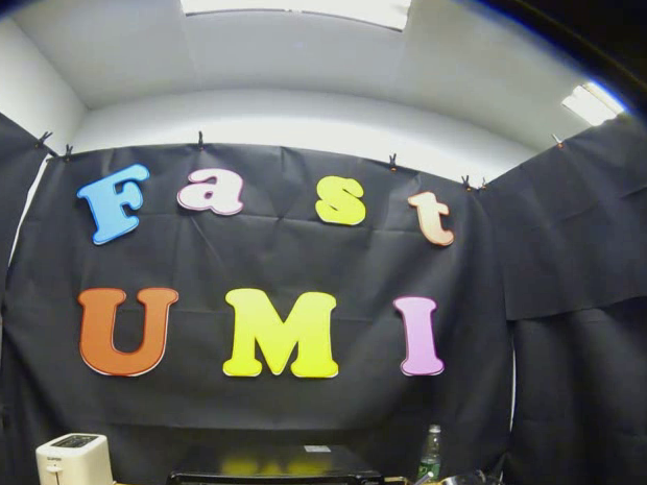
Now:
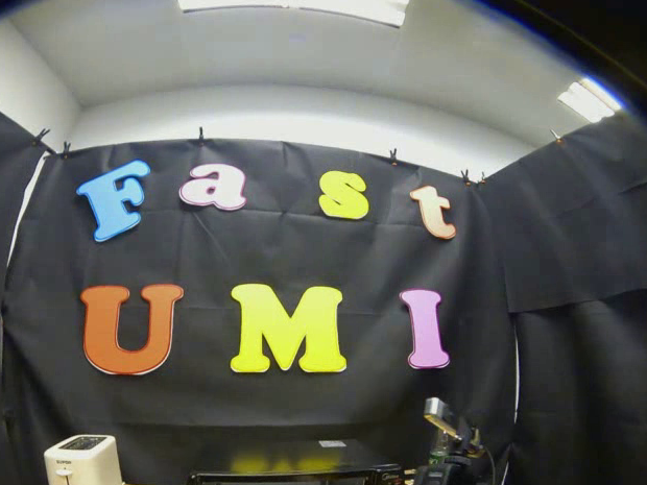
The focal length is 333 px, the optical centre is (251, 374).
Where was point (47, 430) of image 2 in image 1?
[43, 428]
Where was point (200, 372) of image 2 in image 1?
[193, 375]
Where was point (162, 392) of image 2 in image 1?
[155, 394]
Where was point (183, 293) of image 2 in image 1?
[178, 297]
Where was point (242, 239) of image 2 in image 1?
[238, 244]
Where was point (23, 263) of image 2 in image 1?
[23, 264]
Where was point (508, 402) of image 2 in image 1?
[504, 410]
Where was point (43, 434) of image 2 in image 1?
[38, 432]
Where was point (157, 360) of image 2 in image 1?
[150, 362]
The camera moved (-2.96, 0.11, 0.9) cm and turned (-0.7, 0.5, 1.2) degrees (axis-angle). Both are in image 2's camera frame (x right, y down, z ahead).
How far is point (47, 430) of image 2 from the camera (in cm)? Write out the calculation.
Match in image 1: (43, 428)
Lens distortion: too large to triangulate
Estimated depth ≈ 83.8 cm
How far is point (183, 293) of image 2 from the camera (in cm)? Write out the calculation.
Match in image 1: (178, 297)
Lens distortion: too large to triangulate
Estimated depth ≈ 88.6 cm
